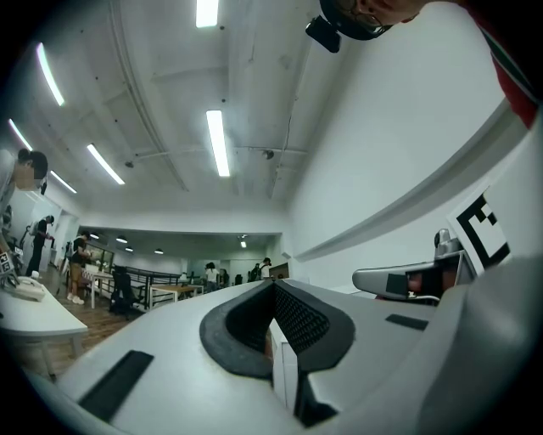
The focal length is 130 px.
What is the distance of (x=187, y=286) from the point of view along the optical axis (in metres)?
3.088

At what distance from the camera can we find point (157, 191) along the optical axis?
3.040 meters

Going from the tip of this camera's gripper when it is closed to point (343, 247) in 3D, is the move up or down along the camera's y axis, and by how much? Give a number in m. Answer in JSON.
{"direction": "down", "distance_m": 0.339}

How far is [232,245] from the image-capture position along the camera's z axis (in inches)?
189.48

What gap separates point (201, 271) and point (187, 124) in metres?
4.631

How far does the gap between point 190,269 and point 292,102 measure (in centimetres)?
567.4

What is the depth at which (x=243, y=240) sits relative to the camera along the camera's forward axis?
4.979 m

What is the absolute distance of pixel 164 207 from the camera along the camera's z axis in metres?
2.904

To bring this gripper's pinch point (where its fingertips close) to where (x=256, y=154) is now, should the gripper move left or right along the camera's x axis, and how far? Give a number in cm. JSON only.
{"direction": "left", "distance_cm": 31.7}

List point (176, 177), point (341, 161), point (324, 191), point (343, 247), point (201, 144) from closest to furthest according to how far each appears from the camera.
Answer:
point (341, 161), point (343, 247), point (324, 191), point (201, 144), point (176, 177)

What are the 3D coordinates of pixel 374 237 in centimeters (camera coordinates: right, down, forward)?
(95.1, 20.0, 100.5)

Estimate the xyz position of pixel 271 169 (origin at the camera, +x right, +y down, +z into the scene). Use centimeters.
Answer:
(-3.7, -102.4, 271.3)

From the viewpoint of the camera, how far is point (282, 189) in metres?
3.123

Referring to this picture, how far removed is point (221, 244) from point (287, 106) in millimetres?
4770

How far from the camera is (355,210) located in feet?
3.566

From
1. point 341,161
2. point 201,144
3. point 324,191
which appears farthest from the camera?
point 201,144

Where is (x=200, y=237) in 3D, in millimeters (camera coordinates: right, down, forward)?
(-2915, 865, 4752)

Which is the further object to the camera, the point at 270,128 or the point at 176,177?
the point at 176,177

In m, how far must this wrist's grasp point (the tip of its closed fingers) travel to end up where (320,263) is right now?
2.148

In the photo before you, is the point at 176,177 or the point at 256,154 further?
the point at 176,177

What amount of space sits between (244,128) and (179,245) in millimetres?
4988

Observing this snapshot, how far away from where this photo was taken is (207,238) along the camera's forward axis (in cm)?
478.5

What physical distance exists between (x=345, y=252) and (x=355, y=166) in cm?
98.9

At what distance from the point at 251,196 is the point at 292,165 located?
147.9cm

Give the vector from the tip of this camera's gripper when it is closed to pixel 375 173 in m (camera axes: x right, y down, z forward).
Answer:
(0.823, -0.397, 0.737)

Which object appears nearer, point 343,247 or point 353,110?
point 353,110

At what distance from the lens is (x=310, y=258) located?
2320 millimetres
